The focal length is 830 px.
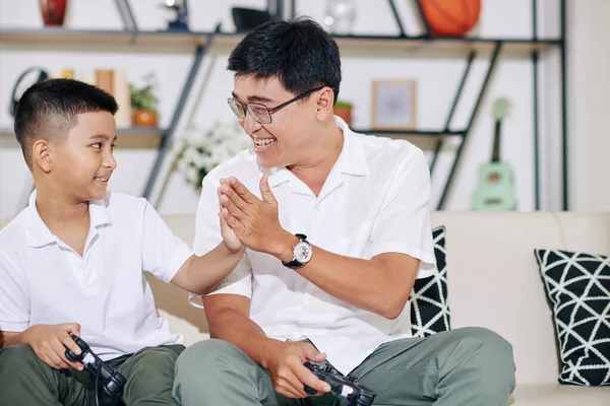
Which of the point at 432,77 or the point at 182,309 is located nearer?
the point at 182,309

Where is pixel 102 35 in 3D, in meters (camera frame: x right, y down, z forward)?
(-1.00, -0.83, 4.09)

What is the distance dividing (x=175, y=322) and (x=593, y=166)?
269 cm

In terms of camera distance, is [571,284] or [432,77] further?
[432,77]

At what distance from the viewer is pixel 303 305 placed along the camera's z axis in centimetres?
194

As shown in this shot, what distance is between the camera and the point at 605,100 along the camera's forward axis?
4.13 meters

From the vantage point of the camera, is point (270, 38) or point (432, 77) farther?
point (432, 77)

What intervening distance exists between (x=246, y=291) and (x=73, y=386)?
0.45m

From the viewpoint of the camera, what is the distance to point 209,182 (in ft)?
6.66

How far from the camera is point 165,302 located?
87.8 inches

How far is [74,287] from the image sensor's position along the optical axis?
1945 millimetres

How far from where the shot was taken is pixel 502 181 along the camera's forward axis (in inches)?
171

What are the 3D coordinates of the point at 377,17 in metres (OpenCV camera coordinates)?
(0.40, -1.02, 4.53)

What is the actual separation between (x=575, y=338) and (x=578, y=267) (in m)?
0.20

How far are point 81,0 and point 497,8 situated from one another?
2.26 metres

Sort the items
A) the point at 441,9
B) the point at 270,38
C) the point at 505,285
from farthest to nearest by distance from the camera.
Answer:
1. the point at 441,9
2. the point at 505,285
3. the point at 270,38

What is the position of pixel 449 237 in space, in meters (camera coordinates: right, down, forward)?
(0.41, 0.10, 2.34)

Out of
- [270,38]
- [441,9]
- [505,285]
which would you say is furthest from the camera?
[441,9]

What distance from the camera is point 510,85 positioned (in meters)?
4.62

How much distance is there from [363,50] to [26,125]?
274cm

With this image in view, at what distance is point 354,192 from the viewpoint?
2008 mm

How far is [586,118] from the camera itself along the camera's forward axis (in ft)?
13.8

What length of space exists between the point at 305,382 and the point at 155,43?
311cm
